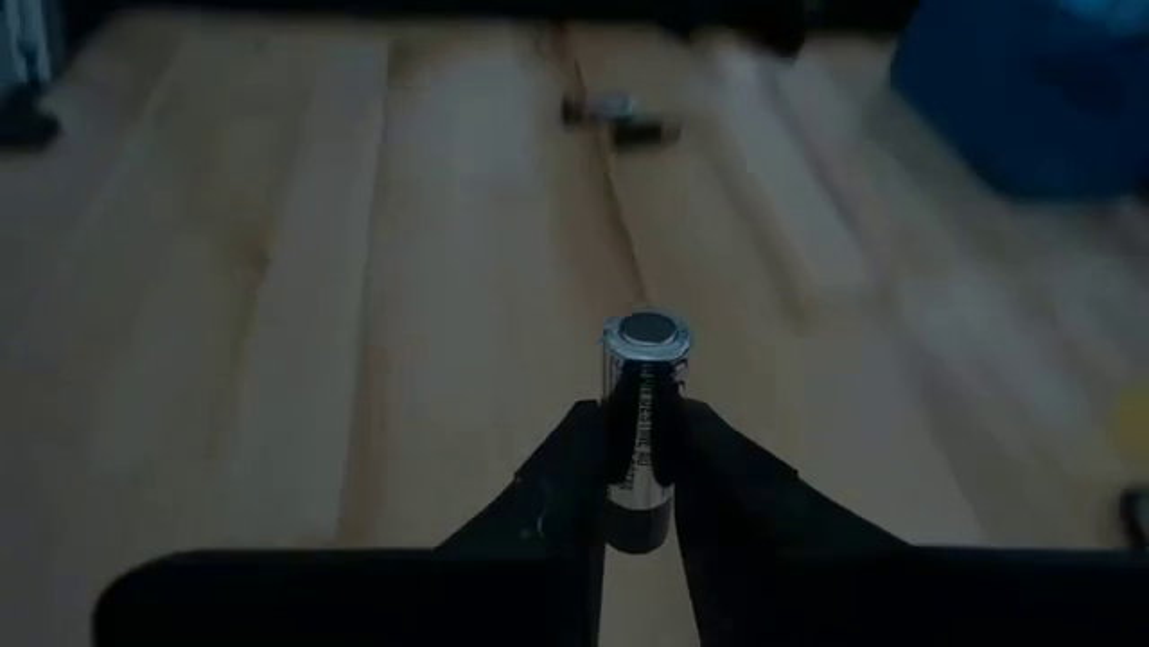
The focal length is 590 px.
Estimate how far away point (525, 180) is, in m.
0.340
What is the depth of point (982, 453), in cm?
25.5
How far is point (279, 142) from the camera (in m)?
0.338
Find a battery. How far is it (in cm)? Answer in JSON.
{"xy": [643, 335], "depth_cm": 9.5}
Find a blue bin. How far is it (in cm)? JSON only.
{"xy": [1015, 72], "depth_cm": 36.1}
